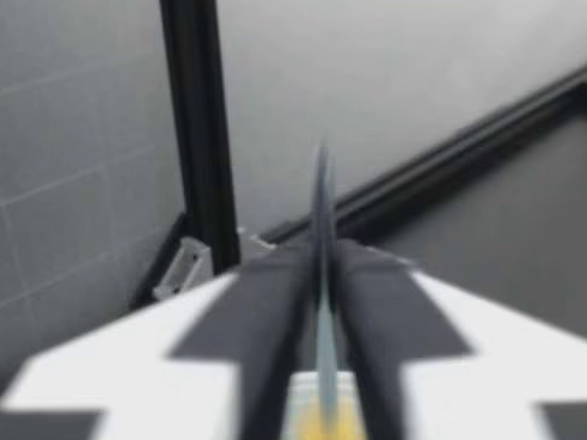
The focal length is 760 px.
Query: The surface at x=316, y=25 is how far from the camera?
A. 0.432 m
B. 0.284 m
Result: A
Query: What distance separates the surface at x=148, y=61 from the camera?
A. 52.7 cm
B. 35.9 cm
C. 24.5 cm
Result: B
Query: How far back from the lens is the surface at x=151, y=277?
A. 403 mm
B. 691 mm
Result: A
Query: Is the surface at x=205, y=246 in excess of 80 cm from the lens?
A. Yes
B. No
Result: B
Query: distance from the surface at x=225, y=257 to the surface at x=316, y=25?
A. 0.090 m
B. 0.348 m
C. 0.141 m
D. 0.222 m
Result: C
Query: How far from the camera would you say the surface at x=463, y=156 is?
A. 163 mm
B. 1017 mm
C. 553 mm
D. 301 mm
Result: C
